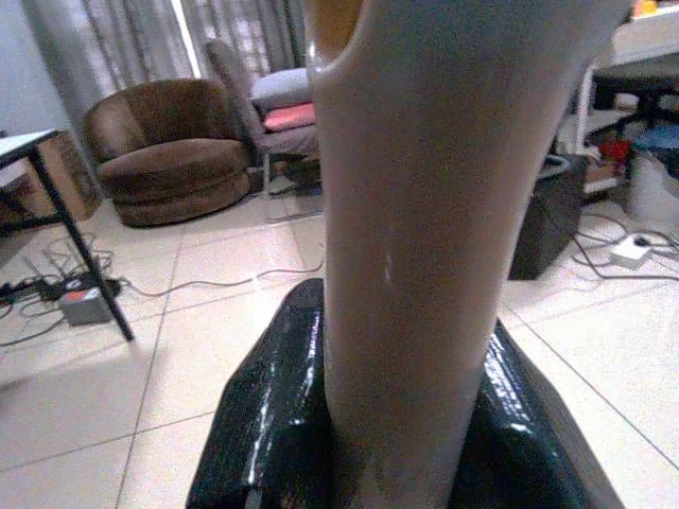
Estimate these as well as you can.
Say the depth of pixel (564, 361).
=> 101.5 cm
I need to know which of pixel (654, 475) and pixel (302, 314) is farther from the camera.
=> pixel (654, 475)
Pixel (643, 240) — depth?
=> 130.1 cm
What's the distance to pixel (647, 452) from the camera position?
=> 81.5 cm
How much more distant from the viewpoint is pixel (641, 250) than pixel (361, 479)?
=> 122.7 cm
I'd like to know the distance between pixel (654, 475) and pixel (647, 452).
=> 4.6 cm
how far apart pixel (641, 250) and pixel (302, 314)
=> 151.7 cm
